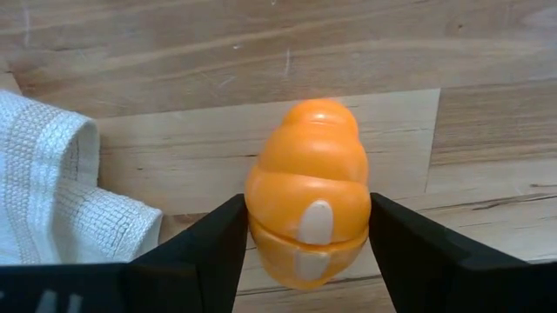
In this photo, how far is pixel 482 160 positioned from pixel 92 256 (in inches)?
6.16

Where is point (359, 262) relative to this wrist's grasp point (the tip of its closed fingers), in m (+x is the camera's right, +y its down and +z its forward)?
(0.026, 0.032, 0.027)

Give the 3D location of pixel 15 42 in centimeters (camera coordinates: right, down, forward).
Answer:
(-8.6, -3.7, 9.0)

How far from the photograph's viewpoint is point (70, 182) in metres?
0.092

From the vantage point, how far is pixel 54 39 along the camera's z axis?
9.0 centimetres

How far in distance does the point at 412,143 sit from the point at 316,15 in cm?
6.0

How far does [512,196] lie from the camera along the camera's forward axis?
12.1 cm

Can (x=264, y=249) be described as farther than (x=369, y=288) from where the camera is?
No

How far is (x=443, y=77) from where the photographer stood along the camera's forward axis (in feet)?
0.324

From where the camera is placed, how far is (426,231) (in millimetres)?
73

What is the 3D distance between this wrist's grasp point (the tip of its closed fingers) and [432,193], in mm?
53

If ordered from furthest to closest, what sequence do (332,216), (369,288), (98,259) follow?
(369,288)
(98,259)
(332,216)

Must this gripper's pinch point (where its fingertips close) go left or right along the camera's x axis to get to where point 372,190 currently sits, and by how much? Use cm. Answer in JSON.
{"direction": "right", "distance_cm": 2.7}

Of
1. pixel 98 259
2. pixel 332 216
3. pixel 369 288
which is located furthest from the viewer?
pixel 369 288

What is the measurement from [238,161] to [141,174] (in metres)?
0.040

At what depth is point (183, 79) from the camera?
9.7cm

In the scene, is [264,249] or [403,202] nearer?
[264,249]

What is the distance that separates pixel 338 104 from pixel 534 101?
74mm

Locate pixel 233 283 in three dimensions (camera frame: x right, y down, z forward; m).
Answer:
(-0.015, 0.038, 0.085)

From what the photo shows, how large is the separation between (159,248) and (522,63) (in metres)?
0.128

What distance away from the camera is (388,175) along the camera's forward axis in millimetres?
115

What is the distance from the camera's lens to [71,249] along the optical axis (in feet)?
0.337

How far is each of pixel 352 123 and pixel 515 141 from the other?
2.74 inches

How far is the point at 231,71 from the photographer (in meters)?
0.097

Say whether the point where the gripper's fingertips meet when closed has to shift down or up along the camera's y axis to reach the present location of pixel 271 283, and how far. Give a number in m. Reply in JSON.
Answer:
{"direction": "down", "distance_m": 0.045}

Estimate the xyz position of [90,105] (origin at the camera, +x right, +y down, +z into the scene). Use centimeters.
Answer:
(-6.9, -1.8, 9.9)

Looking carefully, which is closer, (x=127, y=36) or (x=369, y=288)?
(x=127, y=36)
